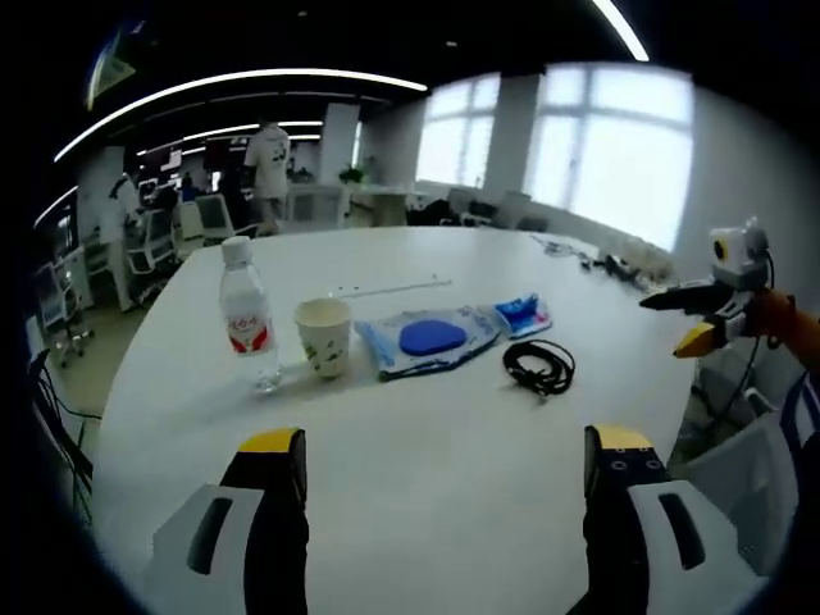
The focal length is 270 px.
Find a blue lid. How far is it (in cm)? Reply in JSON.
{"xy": [429, 340], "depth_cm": 39.6}
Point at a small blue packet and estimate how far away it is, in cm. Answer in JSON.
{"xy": [522, 313], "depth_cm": 50.3}
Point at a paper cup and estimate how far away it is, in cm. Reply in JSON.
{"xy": [324, 337], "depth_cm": 27.6}
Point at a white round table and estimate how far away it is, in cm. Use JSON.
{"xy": [423, 500], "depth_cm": 19.8}
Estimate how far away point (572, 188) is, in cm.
222.8
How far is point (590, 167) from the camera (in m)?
2.00
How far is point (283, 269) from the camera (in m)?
0.59
